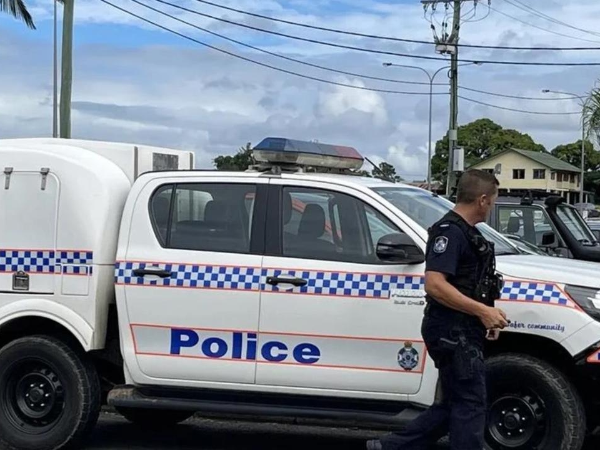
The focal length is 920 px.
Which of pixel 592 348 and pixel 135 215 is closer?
pixel 592 348

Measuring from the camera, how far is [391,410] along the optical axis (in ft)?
18.9

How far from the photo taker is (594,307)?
17.7ft

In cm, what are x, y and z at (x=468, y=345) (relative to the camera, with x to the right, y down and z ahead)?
(89, 64, 488)

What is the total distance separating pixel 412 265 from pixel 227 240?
1286mm

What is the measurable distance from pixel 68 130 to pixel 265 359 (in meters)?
8.16

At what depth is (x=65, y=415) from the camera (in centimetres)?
633

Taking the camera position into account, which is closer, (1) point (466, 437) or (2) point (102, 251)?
(1) point (466, 437)

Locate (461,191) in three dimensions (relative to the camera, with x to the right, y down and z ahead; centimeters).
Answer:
(88, -18, 503)

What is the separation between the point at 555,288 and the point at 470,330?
33.3 inches

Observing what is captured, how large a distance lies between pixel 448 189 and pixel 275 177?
70.9 feet

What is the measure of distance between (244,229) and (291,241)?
1.12ft

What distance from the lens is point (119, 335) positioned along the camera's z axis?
6366 mm

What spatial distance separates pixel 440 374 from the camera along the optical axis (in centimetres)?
507

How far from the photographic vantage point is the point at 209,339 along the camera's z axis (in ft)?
19.8

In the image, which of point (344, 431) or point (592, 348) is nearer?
point (592, 348)

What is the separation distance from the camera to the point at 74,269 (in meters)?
6.29

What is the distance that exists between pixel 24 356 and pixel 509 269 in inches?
131

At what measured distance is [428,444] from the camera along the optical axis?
530 centimetres

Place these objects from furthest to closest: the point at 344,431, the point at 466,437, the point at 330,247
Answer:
1. the point at 344,431
2. the point at 330,247
3. the point at 466,437

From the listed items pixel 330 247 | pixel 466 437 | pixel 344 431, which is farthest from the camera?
pixel 344 431

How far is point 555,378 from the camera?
5.46m

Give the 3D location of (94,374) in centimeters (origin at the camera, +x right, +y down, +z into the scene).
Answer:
(-144, 104, 644)
